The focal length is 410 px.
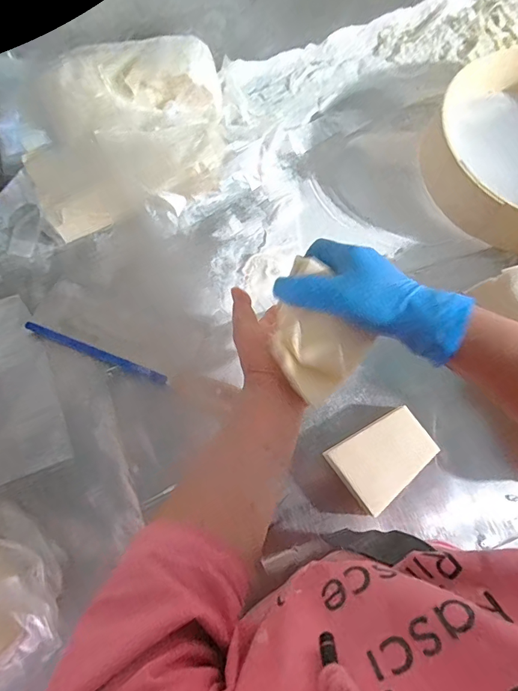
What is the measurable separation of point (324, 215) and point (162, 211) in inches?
9.22

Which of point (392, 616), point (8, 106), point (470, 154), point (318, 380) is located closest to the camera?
point (392, 616)

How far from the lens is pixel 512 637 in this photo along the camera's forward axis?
164 mm

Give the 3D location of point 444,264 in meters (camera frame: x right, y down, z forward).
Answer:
(0.260, -0.114, 0.574)

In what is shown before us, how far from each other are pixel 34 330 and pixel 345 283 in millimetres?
416

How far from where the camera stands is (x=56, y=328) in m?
0.534

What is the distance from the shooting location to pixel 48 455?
50.0 centimetres

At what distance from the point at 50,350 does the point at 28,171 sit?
0.250 meters

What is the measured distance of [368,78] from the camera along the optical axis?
2.200 feet

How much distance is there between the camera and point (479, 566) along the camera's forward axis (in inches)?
8.65

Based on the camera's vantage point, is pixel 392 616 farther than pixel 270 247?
No

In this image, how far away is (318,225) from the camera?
1.969ft

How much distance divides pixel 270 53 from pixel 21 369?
61.1 centimetres

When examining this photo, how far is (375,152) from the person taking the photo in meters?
0.642

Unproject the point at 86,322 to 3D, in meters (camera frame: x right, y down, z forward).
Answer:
(-0.226, -0.030, 0.539)

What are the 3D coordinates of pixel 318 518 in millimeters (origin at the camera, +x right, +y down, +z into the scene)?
(71, 205, 485)

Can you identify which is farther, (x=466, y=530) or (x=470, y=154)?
(x=470, y=154)

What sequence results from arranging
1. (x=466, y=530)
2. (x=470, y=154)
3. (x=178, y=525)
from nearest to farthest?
(x=178, y=525), (x=466, y=530), (x=470, y=154)

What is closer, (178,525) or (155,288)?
(178,525)

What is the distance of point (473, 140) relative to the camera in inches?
26.66

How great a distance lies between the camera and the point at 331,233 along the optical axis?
0.599 metres

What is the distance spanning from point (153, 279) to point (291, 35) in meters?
0.450

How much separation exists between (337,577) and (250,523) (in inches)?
3.46
